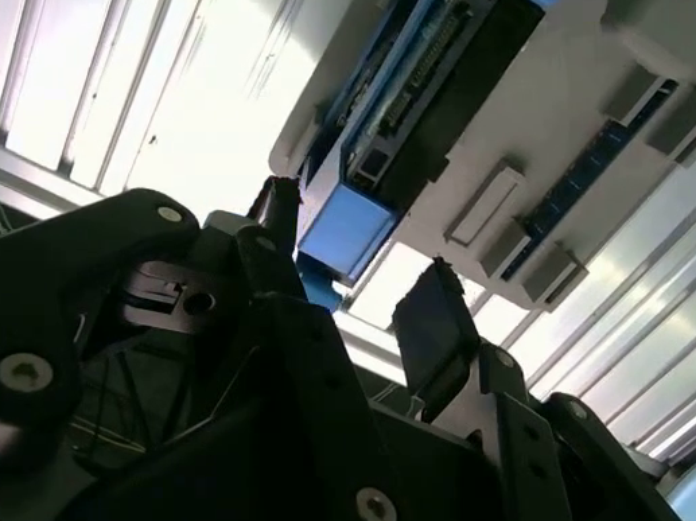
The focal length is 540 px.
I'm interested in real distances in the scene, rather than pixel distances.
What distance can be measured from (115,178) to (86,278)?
27.2 cm

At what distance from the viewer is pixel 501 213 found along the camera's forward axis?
326mm

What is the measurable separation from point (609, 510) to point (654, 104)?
0.251 m

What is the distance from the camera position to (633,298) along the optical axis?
14.92 inches

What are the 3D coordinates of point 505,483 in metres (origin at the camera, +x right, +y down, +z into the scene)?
(0.023, 0.033, 0.079)

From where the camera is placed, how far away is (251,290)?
9.8 centimetres

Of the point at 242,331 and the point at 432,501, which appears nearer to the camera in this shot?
the point at 432,501

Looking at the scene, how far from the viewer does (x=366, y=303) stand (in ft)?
1.229

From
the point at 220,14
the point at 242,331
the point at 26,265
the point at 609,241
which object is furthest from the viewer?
the point at 609,241

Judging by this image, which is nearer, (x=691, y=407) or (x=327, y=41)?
(x=327, y=41)

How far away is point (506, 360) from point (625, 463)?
3.0cm

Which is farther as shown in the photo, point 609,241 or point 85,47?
point 609,241

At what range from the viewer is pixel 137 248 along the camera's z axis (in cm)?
9.0

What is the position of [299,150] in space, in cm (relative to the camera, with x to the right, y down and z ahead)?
(-2.6, -6.0, 29.1)

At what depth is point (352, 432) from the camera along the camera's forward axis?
0.071 meters

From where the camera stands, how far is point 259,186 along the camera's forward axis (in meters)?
0.331

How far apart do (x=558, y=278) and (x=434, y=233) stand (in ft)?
0.263

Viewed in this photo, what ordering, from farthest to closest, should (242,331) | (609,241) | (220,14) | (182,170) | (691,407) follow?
1. (691,407)
2. (609,241)
3. (182,170)
4. (220,14)
5. (242,331)

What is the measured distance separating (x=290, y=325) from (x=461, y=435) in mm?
42

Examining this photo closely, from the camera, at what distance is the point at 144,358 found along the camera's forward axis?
1357 mm

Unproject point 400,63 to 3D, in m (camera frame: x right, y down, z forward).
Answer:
(0.017, -0.063, 0.175)

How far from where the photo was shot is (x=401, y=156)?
163mm
